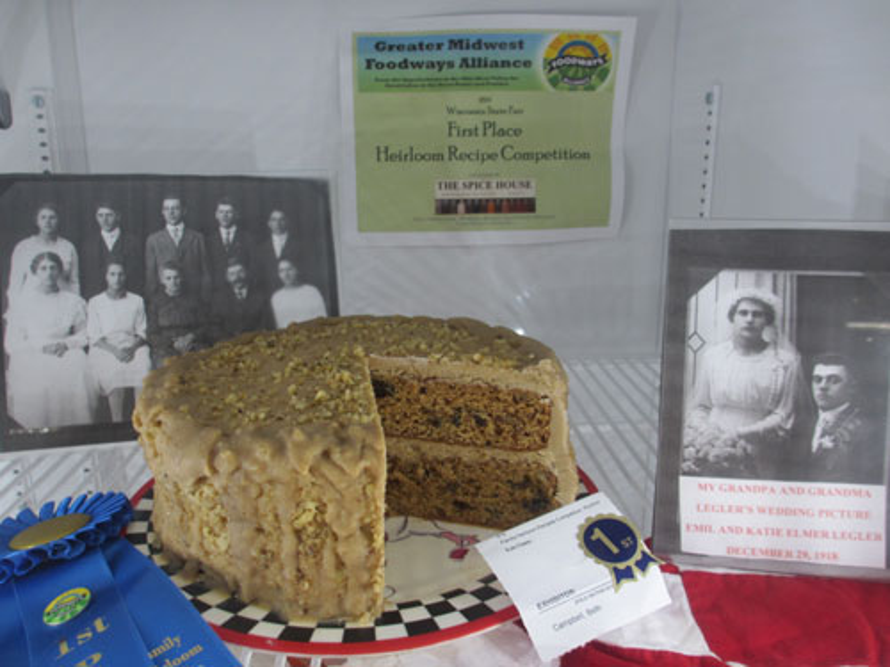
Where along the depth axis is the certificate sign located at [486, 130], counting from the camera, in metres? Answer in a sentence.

The estimated depth of the certificate sign located at [486, 130] from the camera is 0.949 metres.

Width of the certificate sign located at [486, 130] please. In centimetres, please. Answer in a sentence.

The width of the certificate sign located at [486, 130] is 27.5 centimetres.

